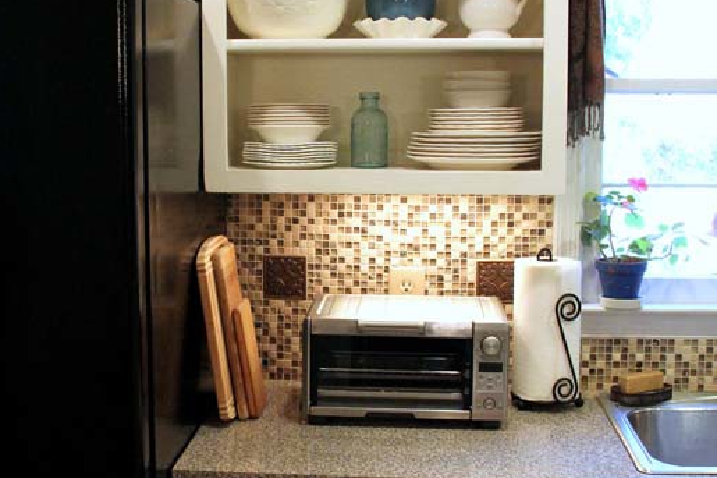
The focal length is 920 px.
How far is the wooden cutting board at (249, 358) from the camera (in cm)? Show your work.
Edge pixels: (240, 301), (259, 417)
True size ~ 26.1 cm
Apparent size = sqrt((259 - 240)**2 + (417 - 301)**2) = 118 px
Distance from the camera = focal length * true size / apparent size = 920 * 26.1 / 118 = 203.5 cm
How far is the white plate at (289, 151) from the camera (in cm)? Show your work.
Edge pixels: (242, 151), (337, 150)
True size ~ 21.6 cm
Apparent size = sqrt((337 - 242)**2 + (151 - 150)**2) = 95 px
Distance from the camera = focal length * true size / apparent size = 920 * 21.6 / 95 = 209.2 cm
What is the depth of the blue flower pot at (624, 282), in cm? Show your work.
Edge pixels: (595, 267), (647, 267)
True size ~ 12.7 cm
Apparent size = 647 - 595 = 52 px
Distance from the camera = focal length * true size / apparent size = 920 * 12.7 / 52 = 224.7 cm
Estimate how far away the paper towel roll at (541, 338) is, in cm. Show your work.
Edge pixels: (547, 250), (545, 406)
True size ~ 35.9 cm
Apparent size = sqrt((547 - 545)**2 + (406 - 250)**2) = 156 px
Distance from the camera = focal length * true size / apparent size = 920 * 35.9 / 156 = 211.7 cm
